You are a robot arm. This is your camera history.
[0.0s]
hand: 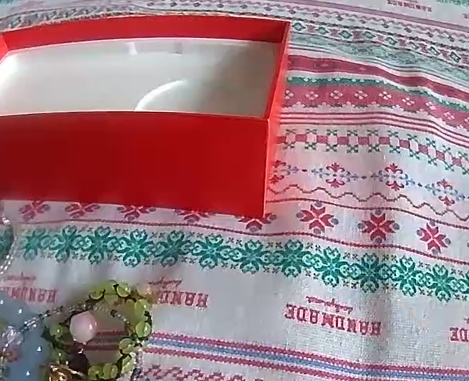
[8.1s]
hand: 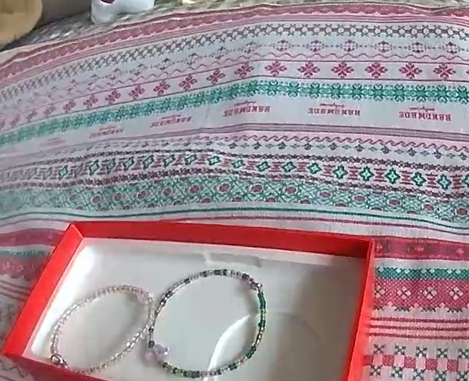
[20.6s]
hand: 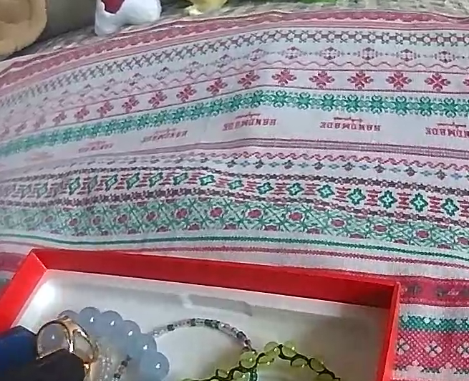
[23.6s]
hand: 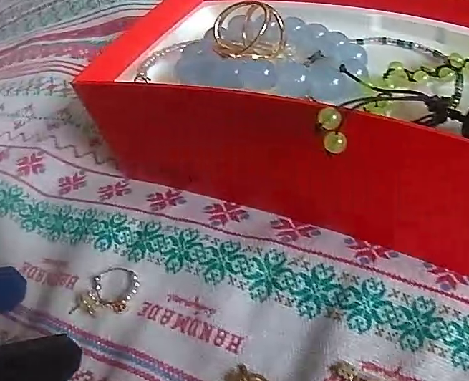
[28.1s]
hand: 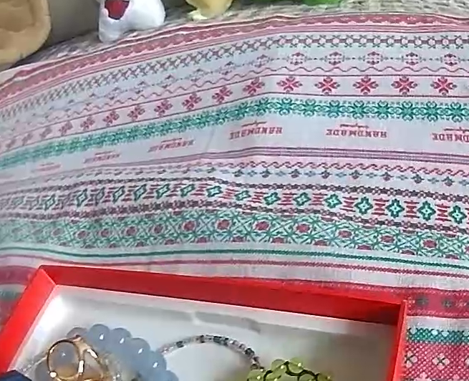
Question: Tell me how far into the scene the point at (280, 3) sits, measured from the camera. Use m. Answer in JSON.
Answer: {"result_m": 0.563}

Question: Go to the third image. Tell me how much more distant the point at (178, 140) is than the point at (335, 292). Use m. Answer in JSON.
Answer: {"result_m": 0.188}

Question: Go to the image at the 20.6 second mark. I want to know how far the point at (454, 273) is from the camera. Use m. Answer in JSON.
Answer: {"result_m": 0.187}

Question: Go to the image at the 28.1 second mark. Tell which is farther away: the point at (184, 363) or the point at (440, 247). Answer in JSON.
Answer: {"result": "point at (440, 247)"}

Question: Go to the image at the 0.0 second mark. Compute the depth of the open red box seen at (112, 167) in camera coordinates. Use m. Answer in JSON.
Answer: {"result_m": 0.197}

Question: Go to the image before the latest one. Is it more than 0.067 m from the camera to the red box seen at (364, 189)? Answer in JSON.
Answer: {"result": true}

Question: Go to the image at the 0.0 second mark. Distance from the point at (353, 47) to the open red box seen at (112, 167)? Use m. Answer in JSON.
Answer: {"result_m": 0.206}

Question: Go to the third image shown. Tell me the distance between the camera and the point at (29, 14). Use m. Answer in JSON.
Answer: {"result_m": 0.697}

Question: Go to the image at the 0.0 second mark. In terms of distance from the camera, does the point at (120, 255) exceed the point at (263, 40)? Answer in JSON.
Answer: {"result": false}

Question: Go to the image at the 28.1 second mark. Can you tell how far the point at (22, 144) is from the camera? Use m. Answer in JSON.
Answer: {"result_m": 0.447}

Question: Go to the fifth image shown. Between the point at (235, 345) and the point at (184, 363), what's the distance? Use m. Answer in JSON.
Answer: {"result_m": 0.023}

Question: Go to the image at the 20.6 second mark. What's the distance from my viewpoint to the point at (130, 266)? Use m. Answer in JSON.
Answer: {"result_m": 0.191}

